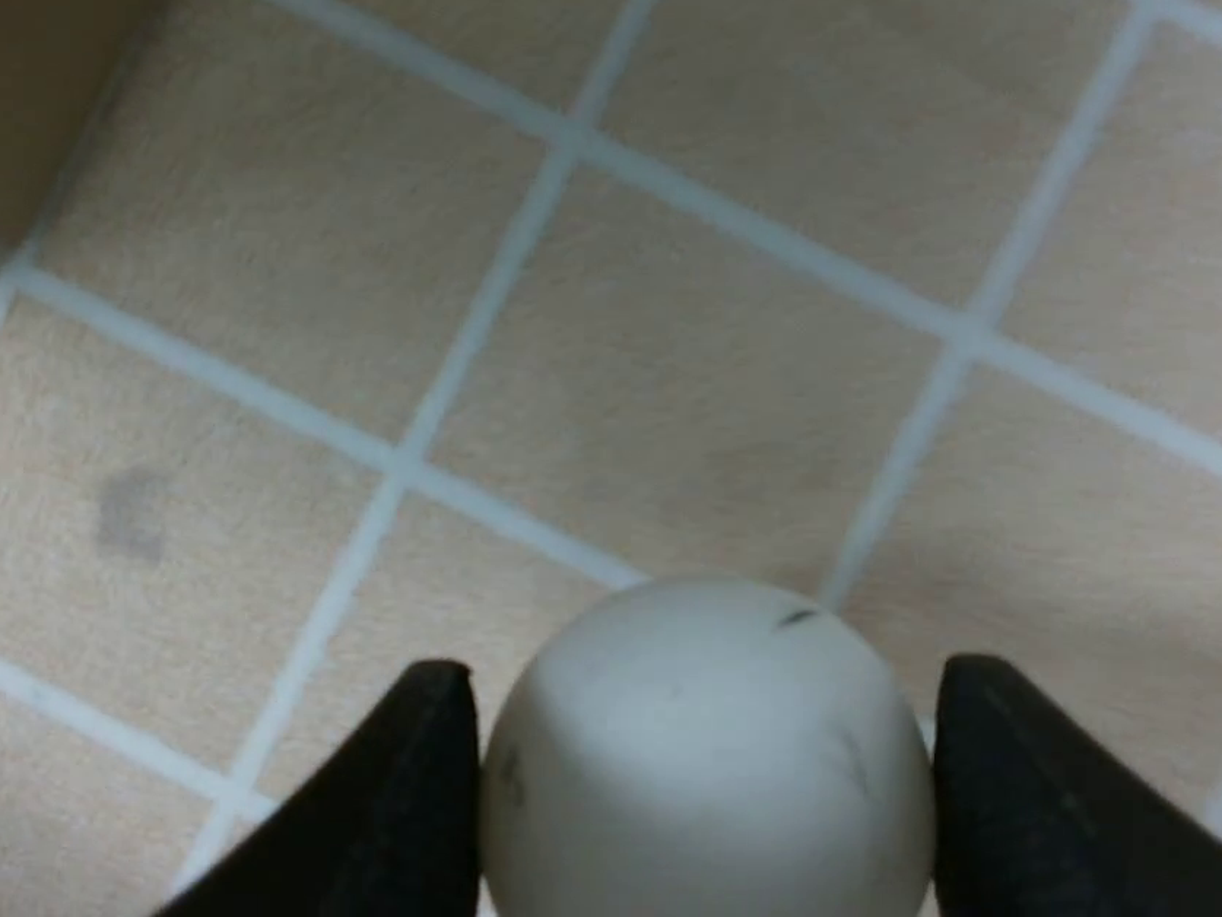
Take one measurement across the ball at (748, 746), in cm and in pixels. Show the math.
True size ≈ 3.5 cm
Edges: (489, 746), (923, 746)
Size in pixels = 923 - 489 = 434 px
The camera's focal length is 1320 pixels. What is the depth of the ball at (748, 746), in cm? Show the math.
Distance from the camera = focal length · true size / size in pixels = 1320 · 3.5 / 434 = 10.6 cm
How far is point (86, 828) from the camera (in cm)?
14.6
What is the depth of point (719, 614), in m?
0.108
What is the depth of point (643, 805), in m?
0.097
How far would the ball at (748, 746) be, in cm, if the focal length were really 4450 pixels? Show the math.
Distance from the camera = focal length · true size / size in pixels = 4450 · 3.5 / 434 = 35.9 cm
